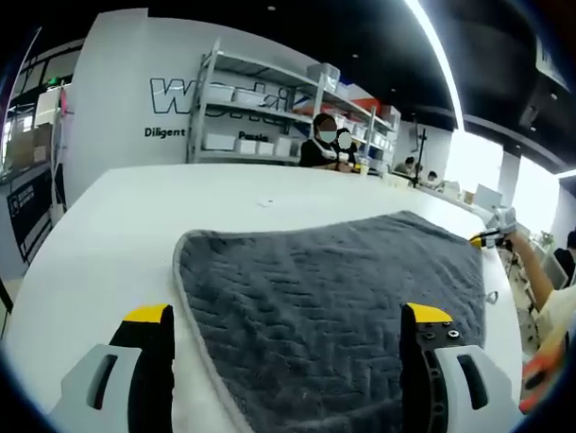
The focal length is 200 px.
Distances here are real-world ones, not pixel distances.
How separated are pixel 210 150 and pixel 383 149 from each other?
3637 millimetres

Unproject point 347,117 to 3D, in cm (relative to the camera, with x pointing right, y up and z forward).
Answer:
(122.5, 204.7, 366.8)

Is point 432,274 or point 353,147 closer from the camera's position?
point 432,274

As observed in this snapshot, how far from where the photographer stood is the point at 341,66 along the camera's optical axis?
9.488 feet

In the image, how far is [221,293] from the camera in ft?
0.533

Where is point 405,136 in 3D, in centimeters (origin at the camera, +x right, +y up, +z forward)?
(344.5, 234.9, 479.9)

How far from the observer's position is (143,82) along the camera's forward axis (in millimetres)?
1461

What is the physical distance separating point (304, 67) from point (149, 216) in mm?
3528

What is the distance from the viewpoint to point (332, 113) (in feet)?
9.360

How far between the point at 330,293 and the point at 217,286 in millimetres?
111

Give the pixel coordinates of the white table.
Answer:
[103, 239]

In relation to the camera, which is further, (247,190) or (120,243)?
(247,190)

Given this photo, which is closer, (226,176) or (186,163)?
(226,176)

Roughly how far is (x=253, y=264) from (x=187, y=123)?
2.528 meters

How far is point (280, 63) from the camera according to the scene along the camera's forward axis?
245.1cm

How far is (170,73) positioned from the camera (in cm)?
163.4

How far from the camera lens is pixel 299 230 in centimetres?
33.0

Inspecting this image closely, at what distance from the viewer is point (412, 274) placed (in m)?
0.243
